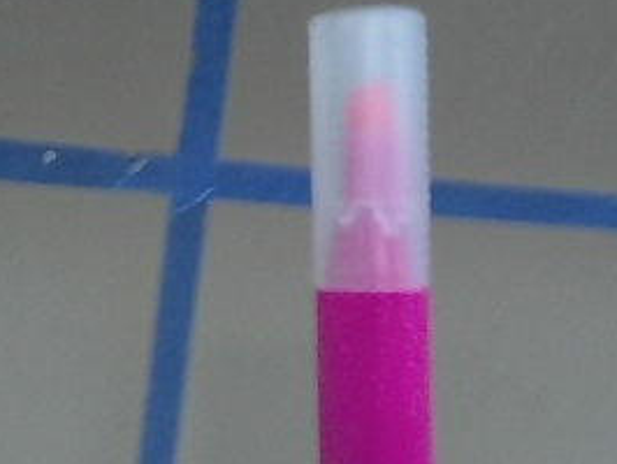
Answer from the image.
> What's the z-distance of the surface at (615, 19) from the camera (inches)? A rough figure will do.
About 11 inches
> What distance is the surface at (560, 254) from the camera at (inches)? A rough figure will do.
About 12 inches
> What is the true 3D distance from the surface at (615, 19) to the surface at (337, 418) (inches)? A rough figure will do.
About 8 inches
